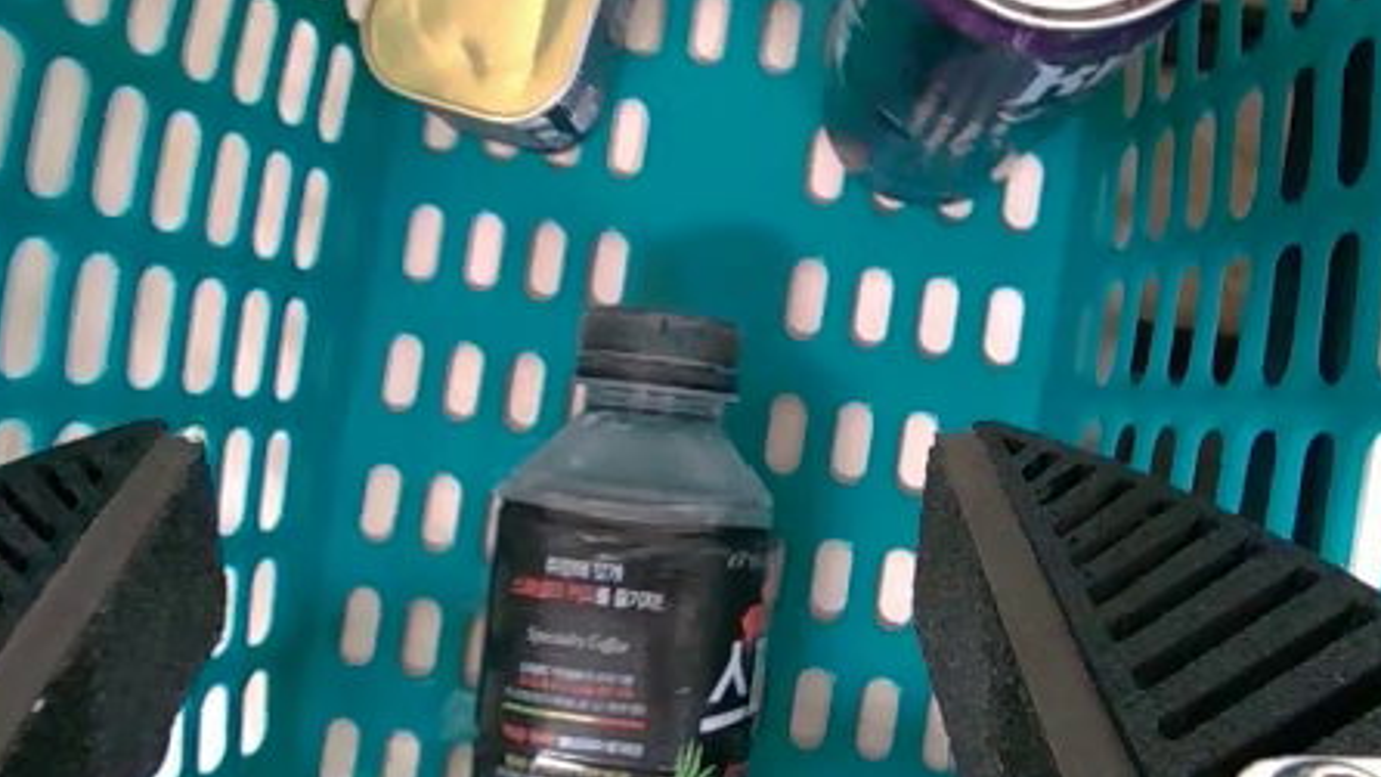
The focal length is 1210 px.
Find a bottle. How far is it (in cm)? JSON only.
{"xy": [633, 564], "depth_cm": 26.2}
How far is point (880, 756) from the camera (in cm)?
32.4
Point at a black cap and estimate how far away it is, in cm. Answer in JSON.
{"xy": [688, 351], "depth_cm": 27.9}
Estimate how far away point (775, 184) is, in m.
0.335
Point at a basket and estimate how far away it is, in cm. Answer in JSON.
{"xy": [35, 165], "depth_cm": 21.7}
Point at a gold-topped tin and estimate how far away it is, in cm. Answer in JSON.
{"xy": [496, 23], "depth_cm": 29.3}
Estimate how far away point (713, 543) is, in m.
0.264
